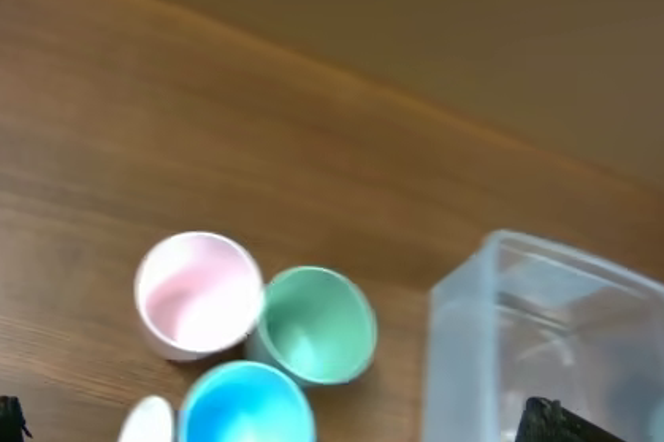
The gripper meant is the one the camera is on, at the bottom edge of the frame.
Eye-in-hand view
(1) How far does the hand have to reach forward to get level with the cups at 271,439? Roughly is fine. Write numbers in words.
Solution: one hundred sixty-two millimetres
